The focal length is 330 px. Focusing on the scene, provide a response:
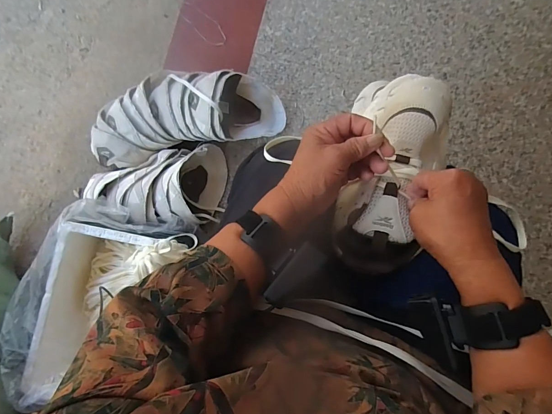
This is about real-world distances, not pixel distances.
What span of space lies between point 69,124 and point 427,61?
0.979m

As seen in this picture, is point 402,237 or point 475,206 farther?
point 402,237

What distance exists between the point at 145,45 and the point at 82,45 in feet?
0.668

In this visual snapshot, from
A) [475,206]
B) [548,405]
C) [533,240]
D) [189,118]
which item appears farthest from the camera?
[533,240]

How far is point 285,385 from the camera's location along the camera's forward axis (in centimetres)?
25.0

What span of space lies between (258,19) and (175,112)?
388mm

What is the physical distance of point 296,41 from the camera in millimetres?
918

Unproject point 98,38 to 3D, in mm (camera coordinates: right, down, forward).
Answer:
(-513, -484, 952)

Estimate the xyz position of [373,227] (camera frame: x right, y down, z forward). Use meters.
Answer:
(0.109, 0.024, 0.384)

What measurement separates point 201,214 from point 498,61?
2.862ft

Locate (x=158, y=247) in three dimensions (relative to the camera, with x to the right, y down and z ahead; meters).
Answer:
(-0.226, 0.079, 0.622)

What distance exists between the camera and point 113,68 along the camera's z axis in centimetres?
92.5

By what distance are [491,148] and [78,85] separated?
1121 mm

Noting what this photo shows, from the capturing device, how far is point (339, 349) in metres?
0.337

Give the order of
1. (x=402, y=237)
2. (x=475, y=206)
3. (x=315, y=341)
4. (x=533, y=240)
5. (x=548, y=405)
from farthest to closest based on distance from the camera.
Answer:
(x=533, y=240) > (x=402, y=237) > (x=315, y=341) > (x=475, y=206) > (x=548, y=405)

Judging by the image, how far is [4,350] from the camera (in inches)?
23.59

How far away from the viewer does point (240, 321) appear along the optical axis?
1.040 ft

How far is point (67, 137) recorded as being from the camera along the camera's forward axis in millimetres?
895

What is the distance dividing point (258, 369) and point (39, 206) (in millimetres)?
889

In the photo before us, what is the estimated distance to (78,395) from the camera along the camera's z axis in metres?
0.202

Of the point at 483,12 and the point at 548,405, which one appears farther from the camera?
the point at 483,12

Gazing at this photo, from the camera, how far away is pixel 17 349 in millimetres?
608

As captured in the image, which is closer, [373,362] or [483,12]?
[373,362]
